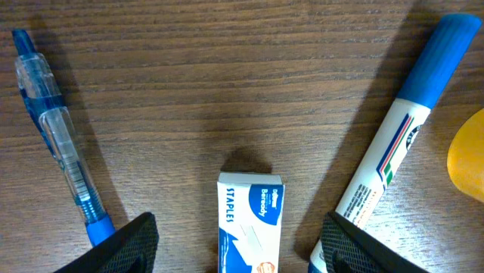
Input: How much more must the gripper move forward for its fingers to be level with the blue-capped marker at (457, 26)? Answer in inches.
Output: approx. 1.5 inches
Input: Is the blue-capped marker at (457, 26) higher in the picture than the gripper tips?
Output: yes
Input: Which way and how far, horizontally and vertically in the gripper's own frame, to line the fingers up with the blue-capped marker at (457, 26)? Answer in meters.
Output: right 0.089 meters / up 0.069 meters
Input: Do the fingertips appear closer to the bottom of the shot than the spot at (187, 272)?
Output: no
